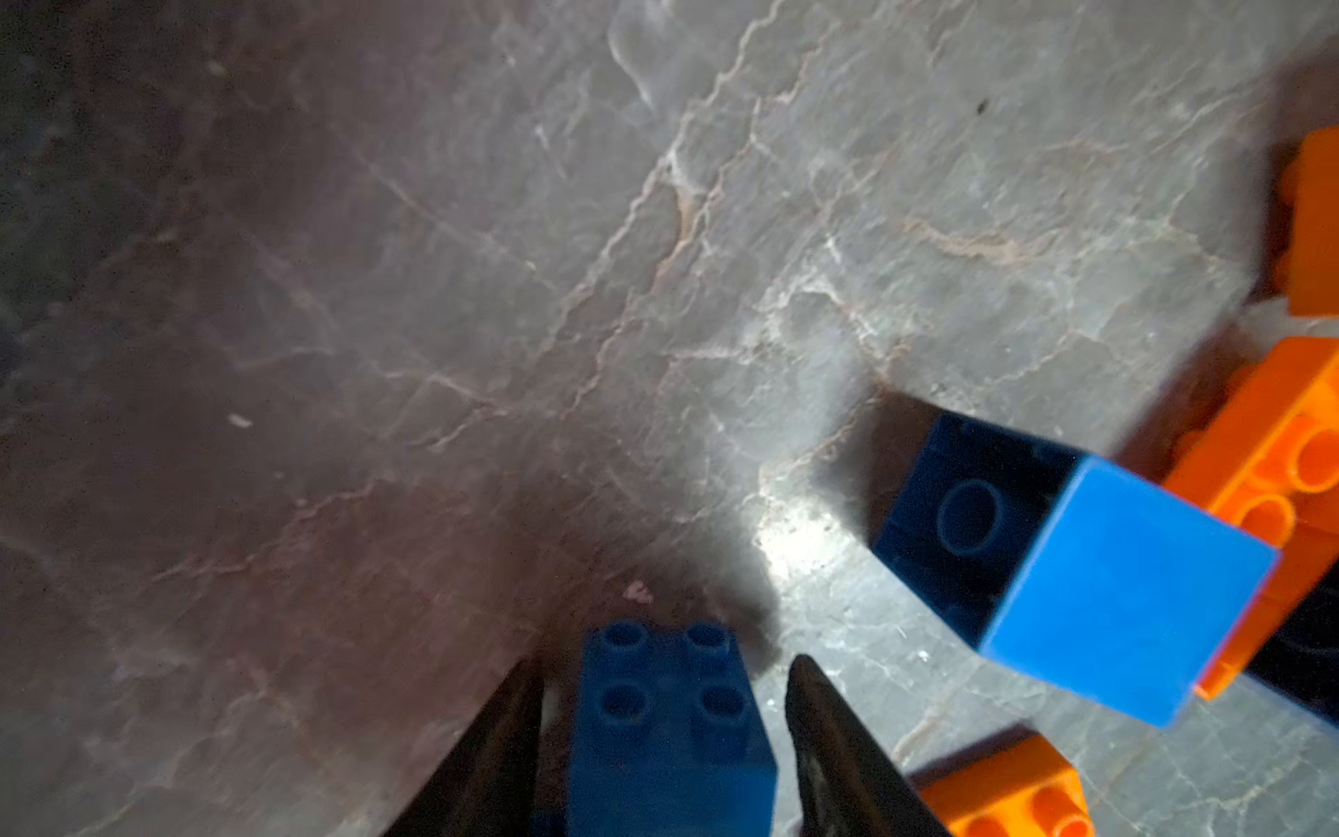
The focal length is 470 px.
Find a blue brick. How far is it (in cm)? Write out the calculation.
Position in the image: (671, 768)
Edge pixels: (574, 729), (763, 729)
Apparent size = 763 - 574 = 189 px
Physical size ~ 3.0 cm
Depth = focal length * physical size / apparent size = 470 * 3.0 / 189 = 7.5 cm
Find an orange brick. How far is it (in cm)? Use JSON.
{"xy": [1015, 794], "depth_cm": 10.5}
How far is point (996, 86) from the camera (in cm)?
8.5
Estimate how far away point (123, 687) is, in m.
0.093
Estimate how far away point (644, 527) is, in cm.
9.5
